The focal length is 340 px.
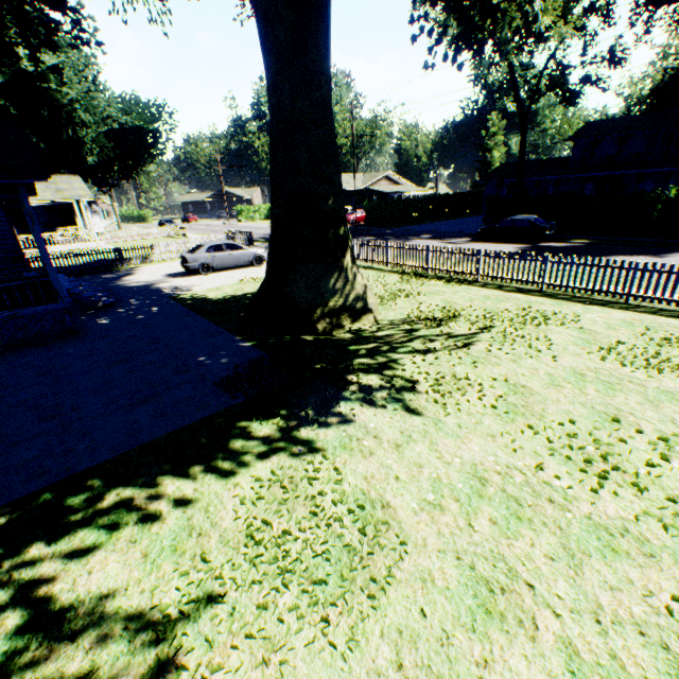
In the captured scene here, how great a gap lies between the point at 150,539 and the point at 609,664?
15.1 ft

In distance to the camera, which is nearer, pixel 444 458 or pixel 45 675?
pixel 45 675

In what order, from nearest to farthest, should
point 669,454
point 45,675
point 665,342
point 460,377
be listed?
point 45,675 → point 669,454 → point 460,377 → point 665,342

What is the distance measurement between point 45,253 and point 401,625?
12243 mm

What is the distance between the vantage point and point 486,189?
47406 mm

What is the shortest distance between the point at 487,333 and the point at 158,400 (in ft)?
26.5

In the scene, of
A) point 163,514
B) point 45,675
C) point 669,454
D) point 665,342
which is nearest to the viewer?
point 45,675

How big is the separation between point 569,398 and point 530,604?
161 inches

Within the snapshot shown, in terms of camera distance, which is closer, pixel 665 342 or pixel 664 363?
pixel 664 363

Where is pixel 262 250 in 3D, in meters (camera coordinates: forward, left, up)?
(19.89, 4.51, 5.19)

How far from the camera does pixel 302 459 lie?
505cm

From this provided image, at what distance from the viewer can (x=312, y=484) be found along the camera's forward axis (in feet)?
15.1

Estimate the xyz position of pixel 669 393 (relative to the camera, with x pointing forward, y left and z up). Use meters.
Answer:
(6.16, -6.00, -0.97)

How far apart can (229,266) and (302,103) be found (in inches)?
489

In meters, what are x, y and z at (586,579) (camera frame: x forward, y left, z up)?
(3.35, -2.43, -2.37)

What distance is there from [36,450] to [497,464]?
287 inches

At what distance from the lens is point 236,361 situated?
27.4ft

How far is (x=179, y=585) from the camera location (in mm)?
3506

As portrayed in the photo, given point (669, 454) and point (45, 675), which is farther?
point (669, 454)

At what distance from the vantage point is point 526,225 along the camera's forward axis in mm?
22609

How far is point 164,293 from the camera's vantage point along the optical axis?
15.2 metres

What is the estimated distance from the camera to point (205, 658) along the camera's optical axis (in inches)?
115

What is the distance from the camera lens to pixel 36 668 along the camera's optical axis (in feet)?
9.59
